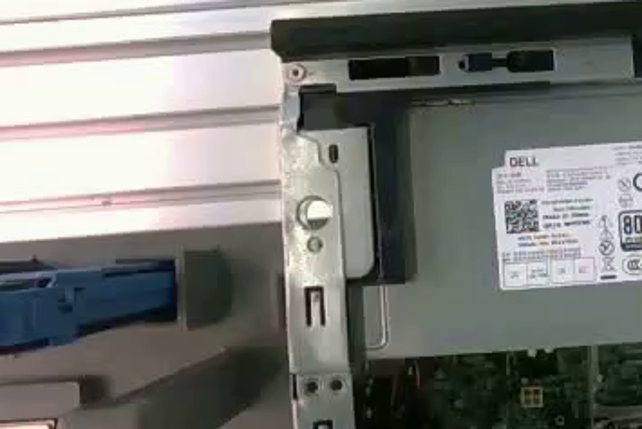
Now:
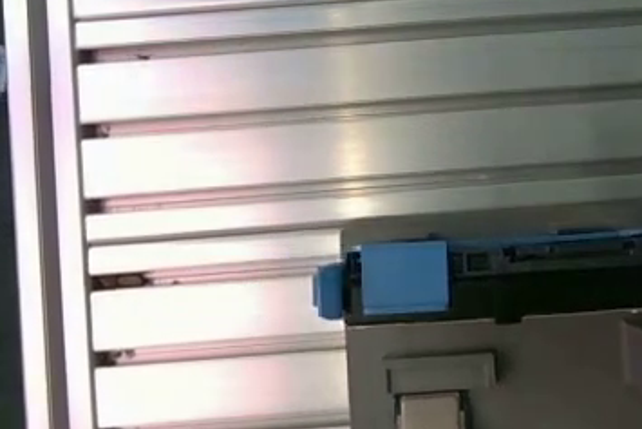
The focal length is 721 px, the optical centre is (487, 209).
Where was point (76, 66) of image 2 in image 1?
out of view
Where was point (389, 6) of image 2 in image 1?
[8, 32]
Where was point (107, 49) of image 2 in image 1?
out of view
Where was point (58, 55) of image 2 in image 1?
out of view
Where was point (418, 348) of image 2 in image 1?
[15, 376]
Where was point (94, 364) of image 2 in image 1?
out of view
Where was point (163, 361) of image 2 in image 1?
out of view
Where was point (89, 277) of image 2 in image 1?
out of view
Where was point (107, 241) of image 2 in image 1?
out of view
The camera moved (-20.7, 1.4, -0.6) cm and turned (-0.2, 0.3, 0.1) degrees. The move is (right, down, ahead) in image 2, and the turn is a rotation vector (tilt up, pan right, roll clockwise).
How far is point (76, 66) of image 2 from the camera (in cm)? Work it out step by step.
Same point in image 1: out of view, so can't triangulate
Depth: about 38.0 cm
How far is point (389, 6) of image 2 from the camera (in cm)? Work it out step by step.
Same point in image 1: (8, 32)
Lens distortion: too large to triangulate
Depth: about 38.5 cm
